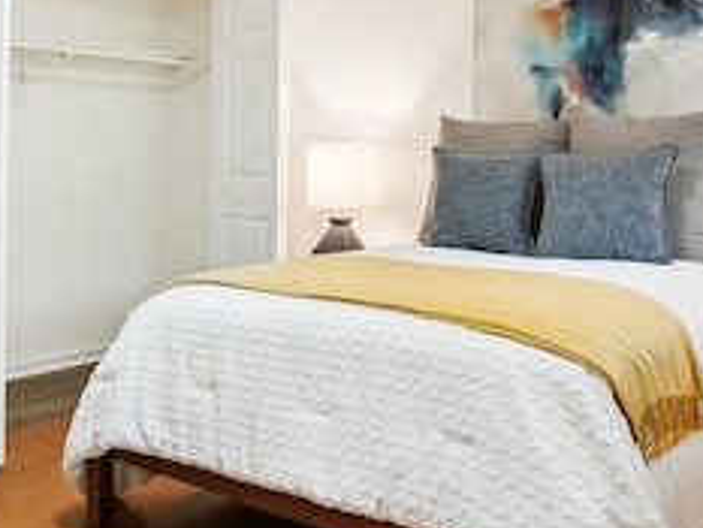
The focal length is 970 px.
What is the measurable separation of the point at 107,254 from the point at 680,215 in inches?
108

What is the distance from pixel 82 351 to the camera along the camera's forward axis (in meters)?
4.94

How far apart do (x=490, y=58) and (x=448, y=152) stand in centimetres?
66

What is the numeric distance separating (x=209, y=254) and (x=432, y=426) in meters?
2.82

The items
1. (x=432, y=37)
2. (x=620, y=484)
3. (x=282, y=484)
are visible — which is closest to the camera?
(x=620, y=484)

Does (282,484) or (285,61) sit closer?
(282,484)

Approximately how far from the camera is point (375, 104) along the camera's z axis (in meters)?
4.67

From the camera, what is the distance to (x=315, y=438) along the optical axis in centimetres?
238

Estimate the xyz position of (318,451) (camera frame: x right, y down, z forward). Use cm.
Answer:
(-9, 44, 237)

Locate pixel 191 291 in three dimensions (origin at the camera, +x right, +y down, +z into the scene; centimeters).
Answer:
(-46, 8, 273)

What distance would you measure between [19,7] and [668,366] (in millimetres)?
3290

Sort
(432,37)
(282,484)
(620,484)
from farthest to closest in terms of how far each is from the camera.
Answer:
1. (432,37)
2. (282,484)
3. (620,484)

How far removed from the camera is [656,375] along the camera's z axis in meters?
2.33

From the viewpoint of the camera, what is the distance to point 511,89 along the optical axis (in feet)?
14.0

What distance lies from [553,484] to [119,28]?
143 inches

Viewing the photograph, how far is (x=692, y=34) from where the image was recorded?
3914 millimetres

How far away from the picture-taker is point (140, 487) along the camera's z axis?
3113 millimetres

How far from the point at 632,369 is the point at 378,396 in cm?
53

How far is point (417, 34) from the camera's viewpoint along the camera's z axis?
14.8ft

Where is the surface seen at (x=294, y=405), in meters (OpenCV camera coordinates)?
(-0.15, 0.34, 2.42)

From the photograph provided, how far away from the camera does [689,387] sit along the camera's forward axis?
249 cm
